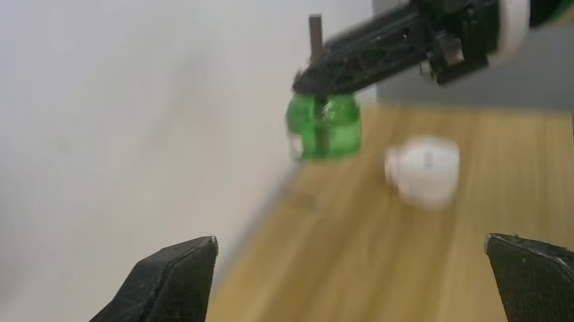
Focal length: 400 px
The breadth of the green liquid bottle at pixel (324, 124) is about 4.1 centimetres.
The distance from the camera to the green liquid bottle at pixel (324, 124) is 21.6 centimetres.
